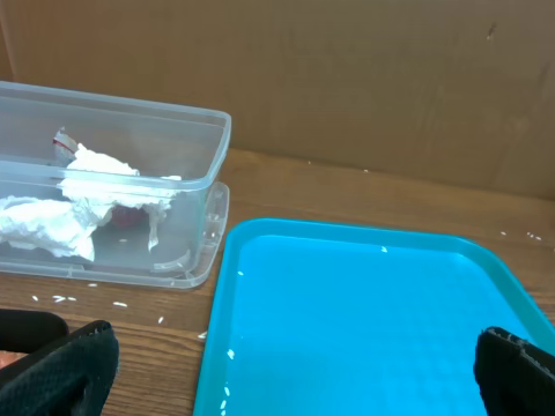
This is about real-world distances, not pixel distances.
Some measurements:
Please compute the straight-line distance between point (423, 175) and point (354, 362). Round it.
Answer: 0.42 m
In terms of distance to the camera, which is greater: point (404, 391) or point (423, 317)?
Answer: point (423, 317)
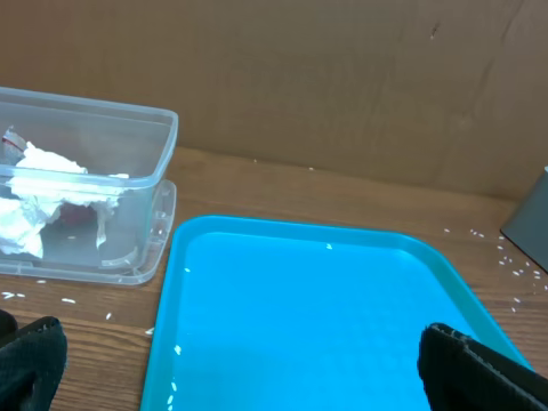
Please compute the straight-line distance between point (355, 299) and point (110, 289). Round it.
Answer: 0.23 m
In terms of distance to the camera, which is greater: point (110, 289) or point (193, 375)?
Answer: point (110, 289)
